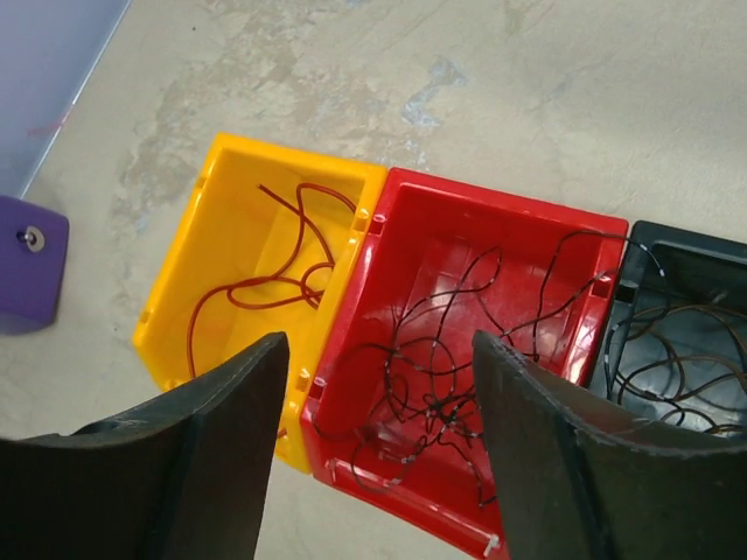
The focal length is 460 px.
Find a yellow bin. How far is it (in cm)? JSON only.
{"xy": [234, 200], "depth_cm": 30.0}
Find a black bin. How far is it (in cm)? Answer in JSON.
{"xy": [689, 246], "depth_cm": 19.3}
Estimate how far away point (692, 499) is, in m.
0.05
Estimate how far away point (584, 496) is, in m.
0.07
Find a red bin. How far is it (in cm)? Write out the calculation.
Position in the image: (490, 222)
Opposite edges: (398, 515), (518, 196)
Span in the image = sqrt((518 - 398)^2 + (515 - 196)^2) = 341 px
True span: about 17.8 cm
Distance = focal length * true span / span in the image = 460 * 17.8 / 341 = 24.0 cm
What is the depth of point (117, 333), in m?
0.38
